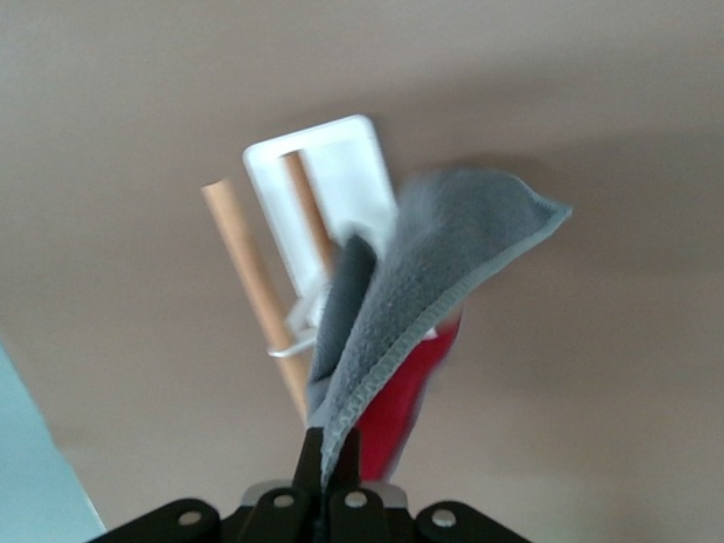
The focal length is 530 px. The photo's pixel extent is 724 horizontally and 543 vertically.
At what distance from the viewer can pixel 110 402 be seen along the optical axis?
0.599 m

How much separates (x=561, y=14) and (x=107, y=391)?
57.2cm

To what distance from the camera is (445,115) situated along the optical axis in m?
0.389

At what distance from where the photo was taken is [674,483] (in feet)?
1.656

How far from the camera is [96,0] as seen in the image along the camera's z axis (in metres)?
0.398

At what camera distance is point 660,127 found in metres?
0.366

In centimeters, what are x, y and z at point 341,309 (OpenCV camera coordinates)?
(-0.9, 1.6, 22.2)

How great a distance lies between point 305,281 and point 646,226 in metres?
0.279

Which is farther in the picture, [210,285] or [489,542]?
[210,285]

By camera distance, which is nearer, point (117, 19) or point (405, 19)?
point (405, 19)

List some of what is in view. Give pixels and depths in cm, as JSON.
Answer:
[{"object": "white tray", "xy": [334, 170], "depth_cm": 42.2}]

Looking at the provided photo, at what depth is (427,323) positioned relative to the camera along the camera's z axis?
6.25 inches

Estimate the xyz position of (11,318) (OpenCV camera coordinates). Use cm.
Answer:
(-37.6, 5.0, 56.8)

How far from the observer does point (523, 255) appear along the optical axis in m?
0.428

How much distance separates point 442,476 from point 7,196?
510 mm

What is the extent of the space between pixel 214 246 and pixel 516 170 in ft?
0.881

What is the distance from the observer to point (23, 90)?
1.456ft

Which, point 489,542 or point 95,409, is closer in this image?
point 489,542
